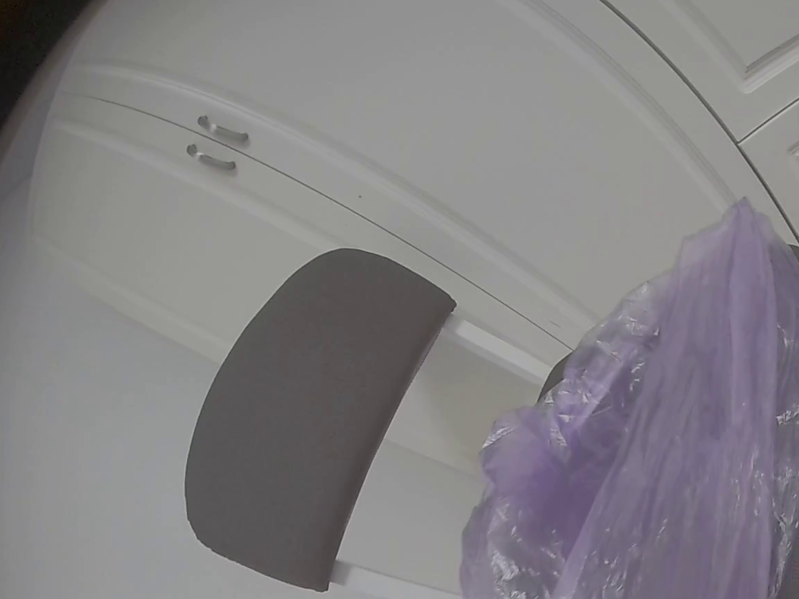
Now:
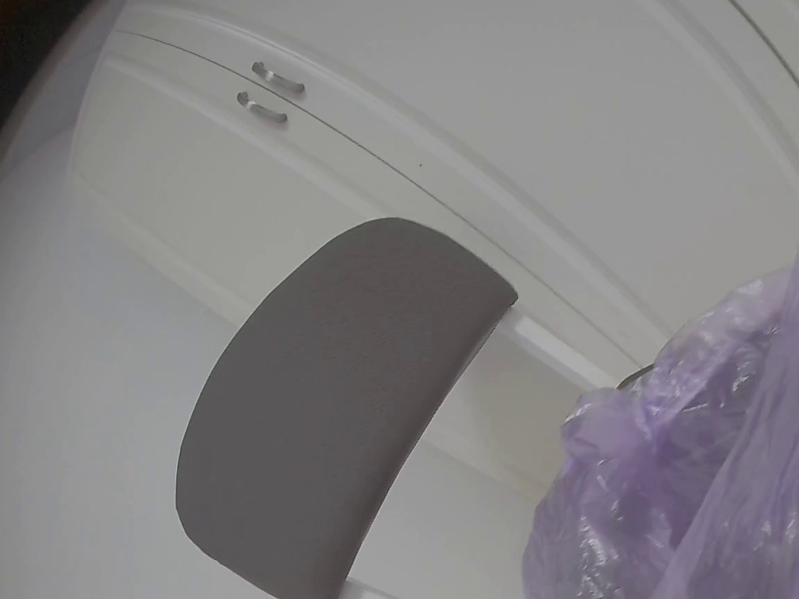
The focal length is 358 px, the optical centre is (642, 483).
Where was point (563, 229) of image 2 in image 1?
[488, 239]
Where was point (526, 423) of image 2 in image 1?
[480, 413]
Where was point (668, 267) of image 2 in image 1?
[585, 262]
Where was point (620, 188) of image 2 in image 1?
[534, 198]
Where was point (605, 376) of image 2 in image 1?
[539, 364]
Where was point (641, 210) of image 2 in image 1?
[554, 215]
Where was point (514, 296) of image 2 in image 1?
[453, 305]
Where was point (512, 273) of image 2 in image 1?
[450, 284]
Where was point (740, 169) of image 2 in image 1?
[638, 167]
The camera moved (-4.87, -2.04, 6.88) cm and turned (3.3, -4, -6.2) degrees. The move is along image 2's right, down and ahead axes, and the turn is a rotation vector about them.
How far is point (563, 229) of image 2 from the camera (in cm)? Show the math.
Match in image 1: (488, 239)
Lens distortion: too large to triangulate
Estimated depth: about 37.5 cm
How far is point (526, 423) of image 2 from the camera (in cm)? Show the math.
Match in image 1: (480, 413)
Lens distortion: too large to triangulate
Estimated depth: about 60.5 cm
